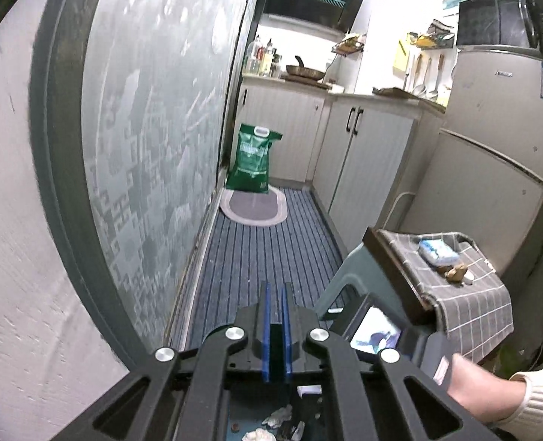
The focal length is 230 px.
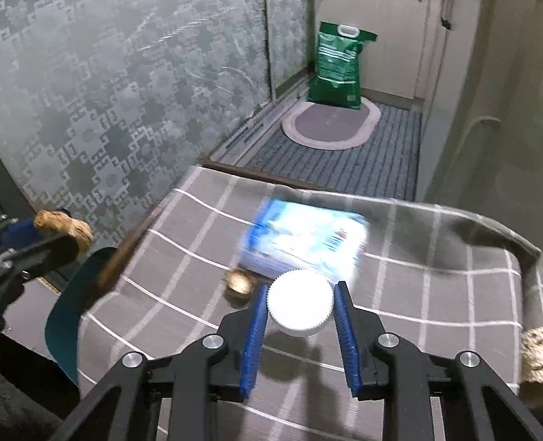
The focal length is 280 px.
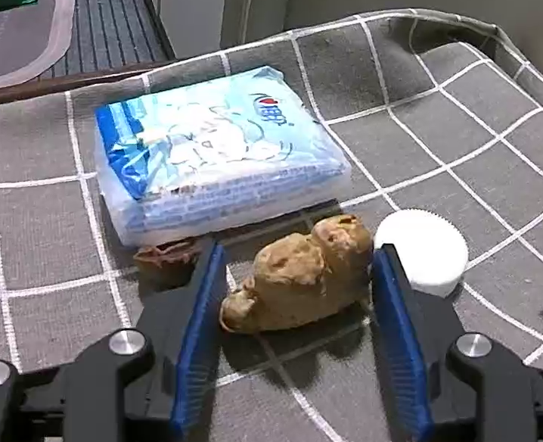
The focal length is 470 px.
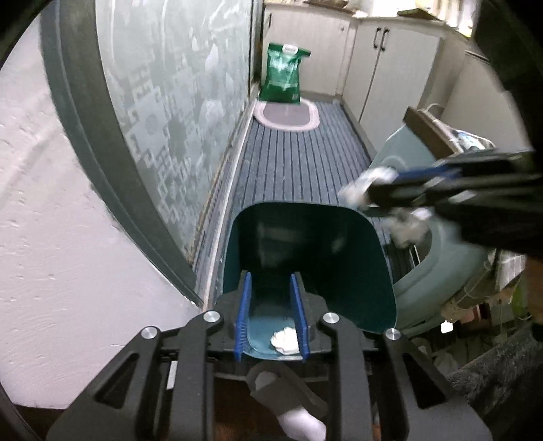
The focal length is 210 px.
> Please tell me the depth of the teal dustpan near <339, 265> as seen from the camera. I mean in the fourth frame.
16 in
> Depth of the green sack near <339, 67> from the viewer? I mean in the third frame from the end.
43 in
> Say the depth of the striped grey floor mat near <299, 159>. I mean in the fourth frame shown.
33 in
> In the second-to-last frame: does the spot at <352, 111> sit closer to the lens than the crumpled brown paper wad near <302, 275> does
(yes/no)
no
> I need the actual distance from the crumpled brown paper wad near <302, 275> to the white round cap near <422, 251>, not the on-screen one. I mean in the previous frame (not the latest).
2 in
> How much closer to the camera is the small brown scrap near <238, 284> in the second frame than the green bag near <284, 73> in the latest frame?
35 in
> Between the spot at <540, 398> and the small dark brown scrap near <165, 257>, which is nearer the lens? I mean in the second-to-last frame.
the spot at <540, 398>
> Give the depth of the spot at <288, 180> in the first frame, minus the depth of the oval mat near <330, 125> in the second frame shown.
19 in
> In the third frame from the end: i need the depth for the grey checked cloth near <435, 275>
6 in
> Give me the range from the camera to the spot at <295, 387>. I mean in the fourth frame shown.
15 in
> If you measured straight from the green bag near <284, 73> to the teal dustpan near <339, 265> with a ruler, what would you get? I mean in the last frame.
48 in
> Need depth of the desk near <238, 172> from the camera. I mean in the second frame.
9 in
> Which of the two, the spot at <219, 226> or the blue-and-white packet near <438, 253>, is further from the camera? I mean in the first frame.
the spot at <219, 226>
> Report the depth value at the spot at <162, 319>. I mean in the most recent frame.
8 in
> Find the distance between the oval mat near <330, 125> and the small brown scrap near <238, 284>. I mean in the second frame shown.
43 in
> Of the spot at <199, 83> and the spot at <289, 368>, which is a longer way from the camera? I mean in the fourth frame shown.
the spot at <289, 368>
